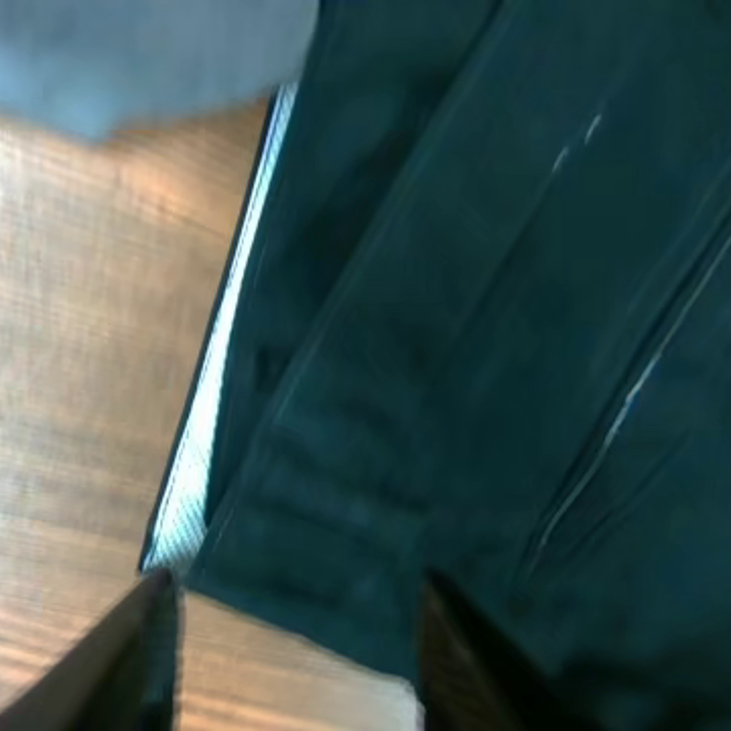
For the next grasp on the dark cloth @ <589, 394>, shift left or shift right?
The answer is right.
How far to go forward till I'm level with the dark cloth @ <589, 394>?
4 inches in the pointing direction.
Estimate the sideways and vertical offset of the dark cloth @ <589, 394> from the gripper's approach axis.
It's 3 inches right and 1 inch down.
